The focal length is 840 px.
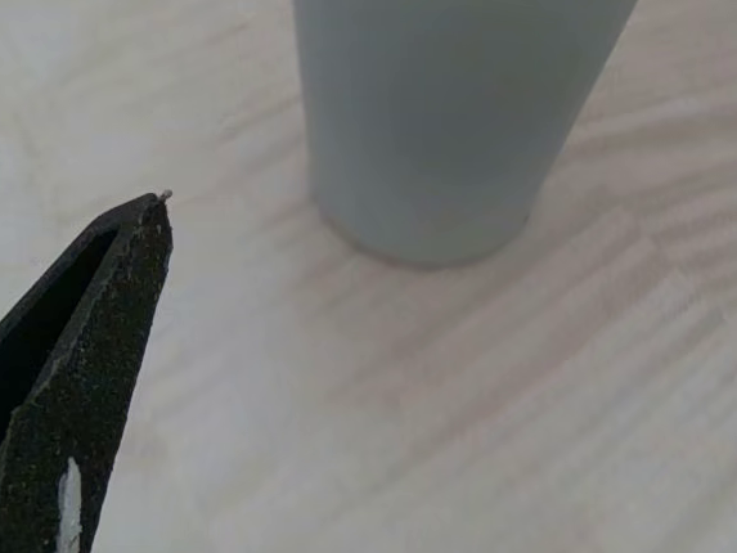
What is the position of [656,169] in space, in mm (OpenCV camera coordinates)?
(83, -31, 237)

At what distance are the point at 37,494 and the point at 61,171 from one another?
148mm

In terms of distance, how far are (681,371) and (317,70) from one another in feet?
0.367

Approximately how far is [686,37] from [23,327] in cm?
24.1

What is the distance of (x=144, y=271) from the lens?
115mm

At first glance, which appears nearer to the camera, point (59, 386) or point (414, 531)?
point (59, 386)

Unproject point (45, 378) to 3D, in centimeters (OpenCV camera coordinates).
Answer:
(-3.2, 1.0, 8.6)

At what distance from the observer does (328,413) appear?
0.185 meters

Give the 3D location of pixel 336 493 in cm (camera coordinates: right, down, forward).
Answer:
(-0.6, 4.5, 17.6)

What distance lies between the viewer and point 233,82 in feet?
0.787

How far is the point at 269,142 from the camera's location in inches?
8.99

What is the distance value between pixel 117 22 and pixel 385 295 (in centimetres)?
12.0

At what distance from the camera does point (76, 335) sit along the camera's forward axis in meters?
0.093

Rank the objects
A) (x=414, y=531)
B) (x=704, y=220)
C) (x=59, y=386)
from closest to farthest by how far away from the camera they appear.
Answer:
(x=59, y=386) < (x=414, y=531) < (x=704, y=220)

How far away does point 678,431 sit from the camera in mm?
191

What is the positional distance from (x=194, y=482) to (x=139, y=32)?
0.457ft

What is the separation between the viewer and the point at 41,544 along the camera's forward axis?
3.27 inches

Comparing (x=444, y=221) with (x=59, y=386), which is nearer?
(x=59, y=386)

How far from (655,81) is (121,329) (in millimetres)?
205

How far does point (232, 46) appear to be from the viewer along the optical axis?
24.8 cm

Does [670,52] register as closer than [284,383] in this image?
No

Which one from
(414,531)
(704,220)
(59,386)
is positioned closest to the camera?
(59,386)

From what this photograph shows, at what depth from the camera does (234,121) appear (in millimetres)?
232
